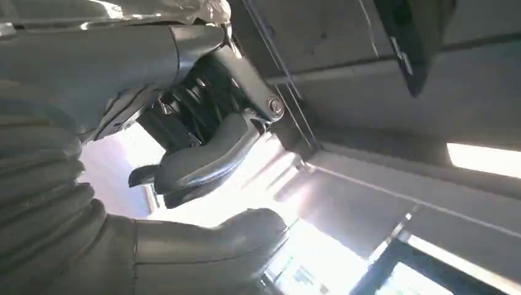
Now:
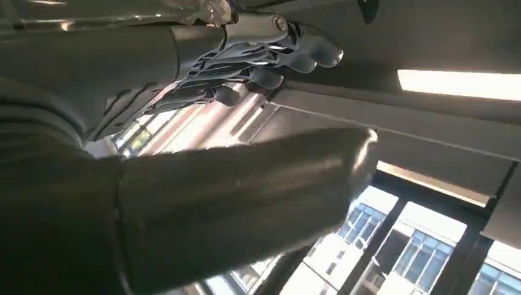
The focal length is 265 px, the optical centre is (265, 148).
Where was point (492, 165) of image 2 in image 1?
out of view
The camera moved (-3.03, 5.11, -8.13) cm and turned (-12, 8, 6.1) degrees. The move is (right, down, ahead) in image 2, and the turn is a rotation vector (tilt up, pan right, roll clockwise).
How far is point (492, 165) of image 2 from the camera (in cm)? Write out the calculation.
In image 1: out of view, so can't triangulate
Depth by eye ≈ 184.4 cm
